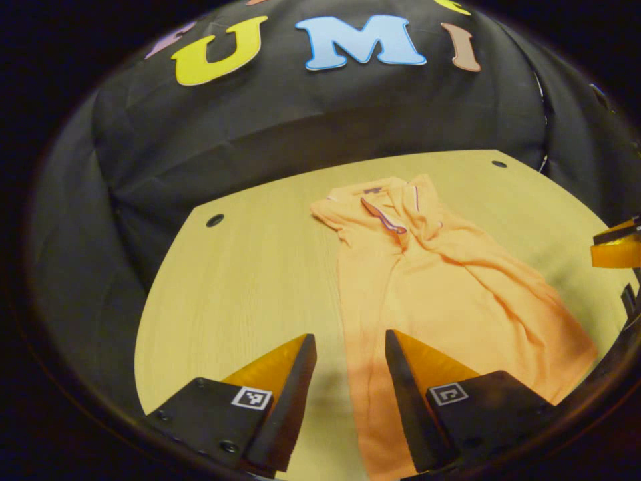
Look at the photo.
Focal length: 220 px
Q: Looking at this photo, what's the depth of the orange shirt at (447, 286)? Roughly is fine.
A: 9 inches
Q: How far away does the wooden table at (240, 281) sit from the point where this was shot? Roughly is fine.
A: 13 inches
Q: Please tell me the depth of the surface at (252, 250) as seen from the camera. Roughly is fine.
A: 16 inches
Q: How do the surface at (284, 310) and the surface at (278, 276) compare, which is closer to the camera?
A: The surface at (284, 310)
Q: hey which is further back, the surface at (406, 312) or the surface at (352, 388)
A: The surface at (406, 312)
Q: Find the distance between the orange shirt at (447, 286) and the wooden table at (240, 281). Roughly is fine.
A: 13 inches
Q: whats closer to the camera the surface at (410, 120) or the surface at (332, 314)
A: The surface at (332, 314)
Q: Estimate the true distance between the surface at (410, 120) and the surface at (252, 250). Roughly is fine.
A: 25 inches
